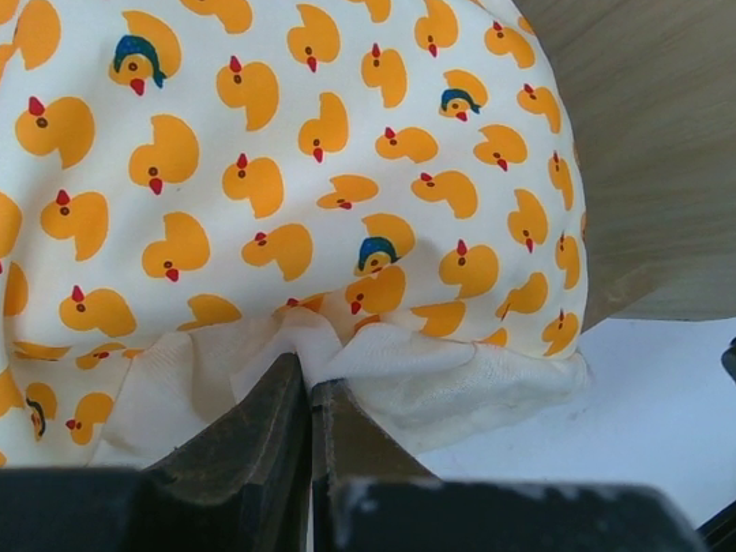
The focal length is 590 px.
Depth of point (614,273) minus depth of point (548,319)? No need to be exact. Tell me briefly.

The depth of point (614,273) exceeds that of point (548,319) by 3 inches.

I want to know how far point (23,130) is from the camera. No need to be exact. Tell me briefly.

The camera sees point (23,130) at a depth of 5 inches.

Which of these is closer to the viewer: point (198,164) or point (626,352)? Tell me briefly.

Out of point (198,164) and point (626,352), closest to the camera is point (198,164).

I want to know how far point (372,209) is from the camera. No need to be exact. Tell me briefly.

From where the picture was taken, point (372,209) is about 6 inches away.

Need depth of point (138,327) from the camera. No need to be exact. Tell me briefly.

Along the camera's viewing axis, point (138,327) is 5 inches out.

